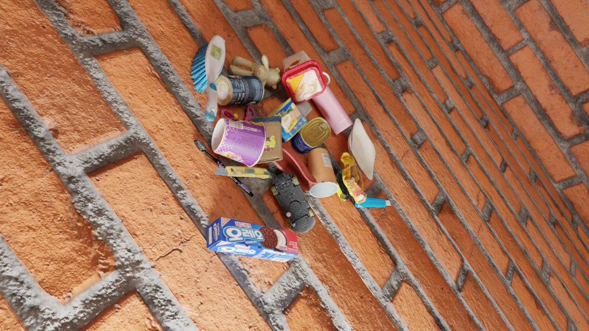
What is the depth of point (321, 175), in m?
1.117
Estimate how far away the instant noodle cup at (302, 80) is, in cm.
124.1
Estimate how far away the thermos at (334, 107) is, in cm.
133.0
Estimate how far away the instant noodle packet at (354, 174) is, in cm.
123.1
